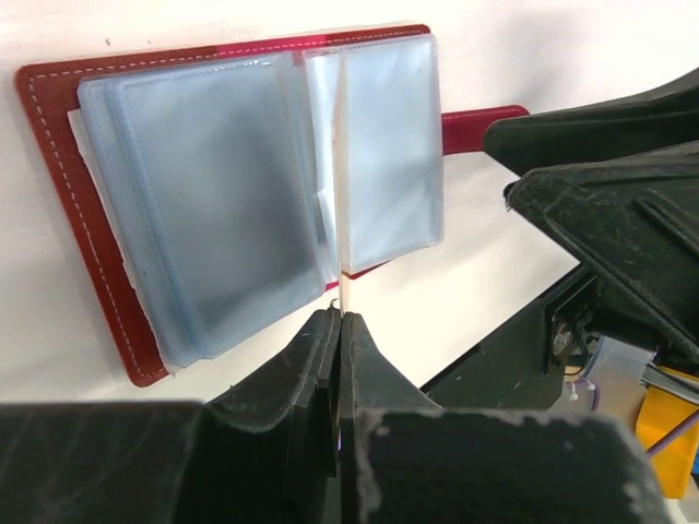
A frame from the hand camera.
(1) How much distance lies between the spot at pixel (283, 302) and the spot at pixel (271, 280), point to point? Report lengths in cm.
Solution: roughly 1.2 centimetres
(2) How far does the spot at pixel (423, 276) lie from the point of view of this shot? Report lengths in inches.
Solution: roughly 10.4 inches
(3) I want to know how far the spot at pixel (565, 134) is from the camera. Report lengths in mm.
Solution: roughly 194 millimetres
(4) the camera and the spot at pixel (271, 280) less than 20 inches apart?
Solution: yep
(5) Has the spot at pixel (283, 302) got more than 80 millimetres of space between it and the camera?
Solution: yep
